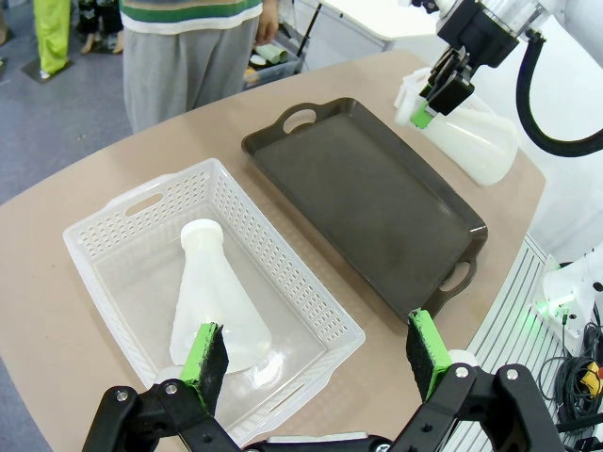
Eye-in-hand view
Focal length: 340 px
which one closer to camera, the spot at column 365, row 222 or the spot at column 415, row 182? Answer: spot at column 365, row 222
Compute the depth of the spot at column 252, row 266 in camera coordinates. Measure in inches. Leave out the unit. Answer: 17.3
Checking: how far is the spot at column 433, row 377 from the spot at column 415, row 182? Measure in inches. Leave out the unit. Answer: 21.7
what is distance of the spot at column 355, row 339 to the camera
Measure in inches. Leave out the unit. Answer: 13.8
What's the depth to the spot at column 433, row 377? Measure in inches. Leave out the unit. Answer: 3.9
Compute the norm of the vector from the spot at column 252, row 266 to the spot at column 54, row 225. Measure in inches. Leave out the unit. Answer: 11.3
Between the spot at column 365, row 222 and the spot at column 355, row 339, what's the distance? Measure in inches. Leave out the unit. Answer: 8.6
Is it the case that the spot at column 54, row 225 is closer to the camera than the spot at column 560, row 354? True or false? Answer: true
